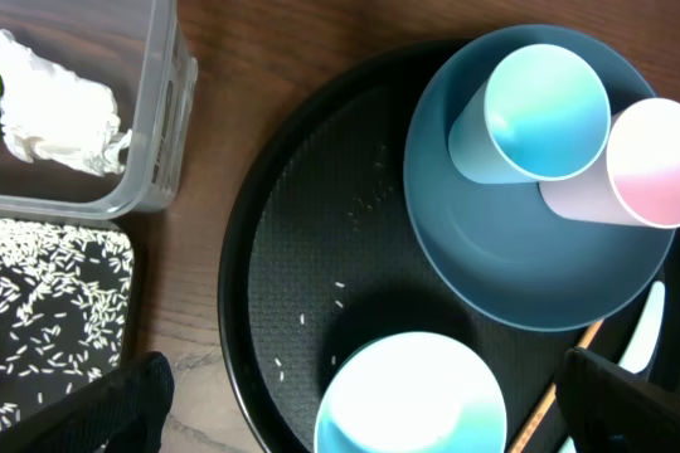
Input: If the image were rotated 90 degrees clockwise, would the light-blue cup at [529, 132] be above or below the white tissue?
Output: Below
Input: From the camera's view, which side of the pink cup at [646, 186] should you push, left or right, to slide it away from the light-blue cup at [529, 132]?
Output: Left
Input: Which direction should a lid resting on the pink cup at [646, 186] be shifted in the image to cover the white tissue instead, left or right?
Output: Left
